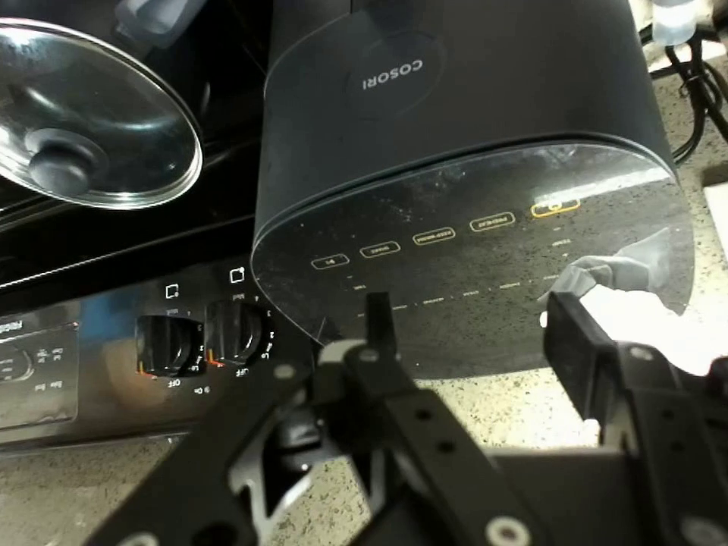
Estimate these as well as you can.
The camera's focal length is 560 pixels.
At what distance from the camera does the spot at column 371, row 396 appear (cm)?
About 10.5 cm
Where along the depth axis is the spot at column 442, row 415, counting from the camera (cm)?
About 9.6 cm
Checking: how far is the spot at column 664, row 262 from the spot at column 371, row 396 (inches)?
About 10.7 in
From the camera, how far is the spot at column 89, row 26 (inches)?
About 14.6 in
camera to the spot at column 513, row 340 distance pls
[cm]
About 40.1 cm
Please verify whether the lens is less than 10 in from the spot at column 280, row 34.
No
